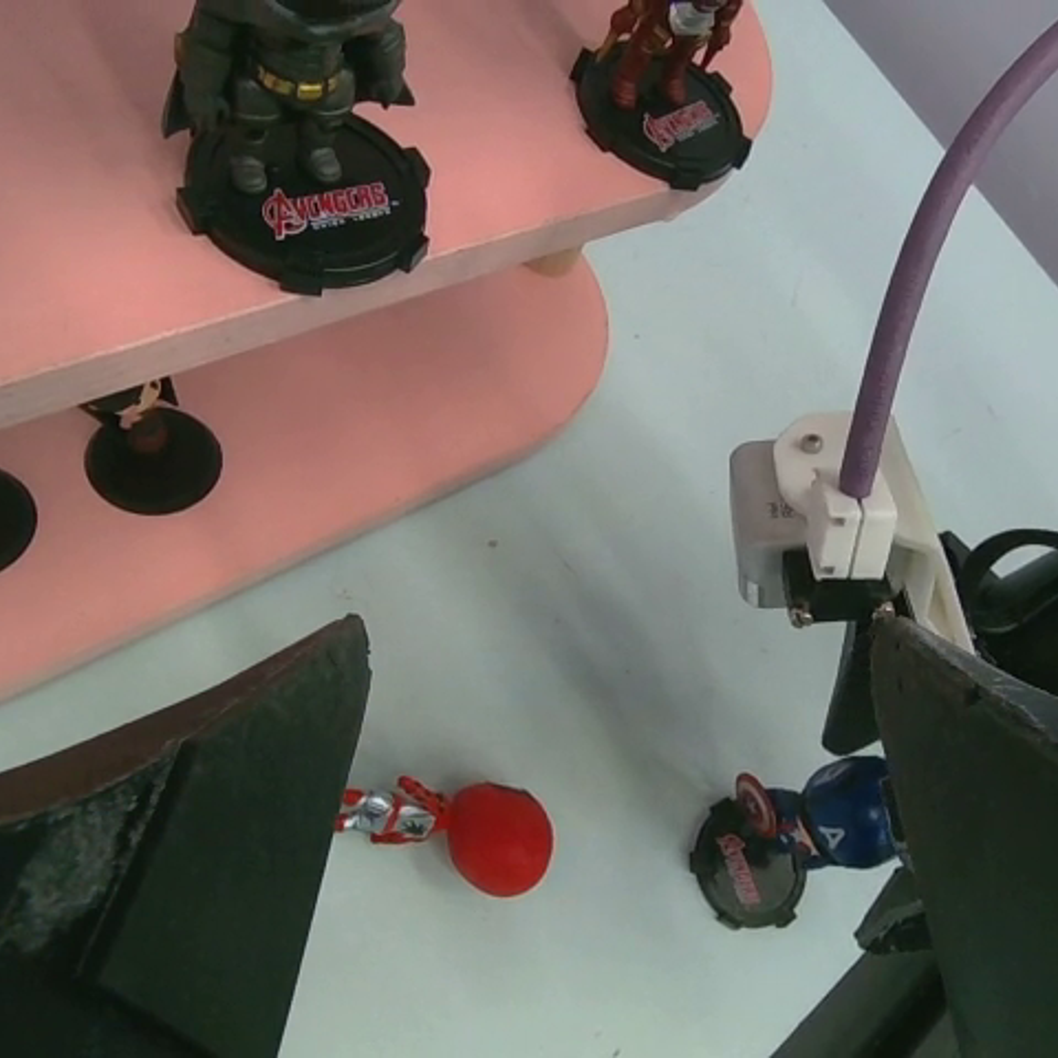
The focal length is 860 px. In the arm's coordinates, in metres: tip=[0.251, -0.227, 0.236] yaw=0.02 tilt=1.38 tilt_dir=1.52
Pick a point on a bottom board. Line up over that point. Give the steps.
Bottom board: pixel (360, 419)
Where the gripper would land: (425, 820)
Offset right in the image: about -0.045 m
Offset up in the image: about 0.163 m
Image right, in the arm's axes = (cos(yaw), sin(yaw)) = (cos(0.02), sin(0.02)) = (1.000, 0.020)
Image up, in the arm's axes = (-sin(yaw), cos(yaw)) = (-0.020, 1.000)
Move = offset right * image right + offset up * image up = -0.045 * (1.000, 0.020) + 0.163 * (-0.020, 1.000) = (-0.048, 0.162) m
Goal = tip + move = (0.251, -0.227) + (-0.048, 0.162) = (0.203, -0.065) m
Distance to move = sqrt((-0.048)^2 + 0.162^2) = 0.169 m
Lined up before the move (within 0.02 m)? 0.169 >= 0.02, so no
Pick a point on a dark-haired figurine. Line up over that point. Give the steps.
Dark-haired figurine: pixel (155, 457)
Where the gripper would land: (425, 820)
Offset right in the image: about -0.118 m
Offset up in the image: about 0.125 m
Image right, in the arm's axes = (cos(yaw), sin(yaw)) = (cos(0.02), sin(0.02)) = (1.000, 0.020)
Image up, in the arm's axes = (-sin(yaw), cos(yaw)) = (-0.020, 1.000)
Move = offset right * image right + offset up * image up = -0.118 * (1.000, 0.020) + 0.125 * (-0.020, 1.000) = (-0.120, 0.123) m
Goal = tip + move = (0.251, -0.227) + (-0.120, 0.123) = (0.131, -0.104) m
Distance to move = sqrt((-0.120)^2 + 0.123^2) = 0.172 m
Lined up before the move (within 0.02 m)? 0.172 >= 0.02, so no
